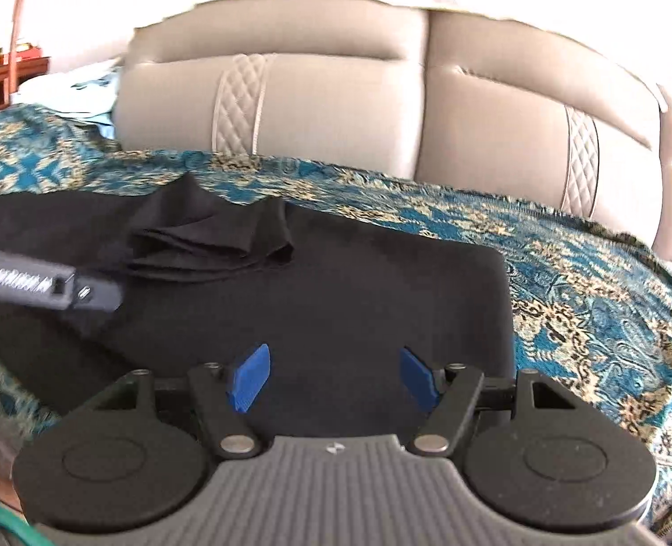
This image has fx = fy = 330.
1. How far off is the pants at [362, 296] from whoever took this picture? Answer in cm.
23.5
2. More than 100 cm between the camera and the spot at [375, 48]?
No
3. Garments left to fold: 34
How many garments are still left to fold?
34 garments
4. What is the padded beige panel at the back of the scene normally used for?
It is normally used as a cushioned rest to lean your back against.
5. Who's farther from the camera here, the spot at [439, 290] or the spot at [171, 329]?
spot at [439, 290]
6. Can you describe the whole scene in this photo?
A dark piece of fabric, partly folded over, lies on a blue and cream patterned cover. Behind it is a padded beige backrest with quilted strips, and a black and grey gripper with blue tips is in the foreground. Another grey and black device reaches in from the left.
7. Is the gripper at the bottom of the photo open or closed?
It is open.
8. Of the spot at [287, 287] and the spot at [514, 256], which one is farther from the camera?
spot at [514, 256]
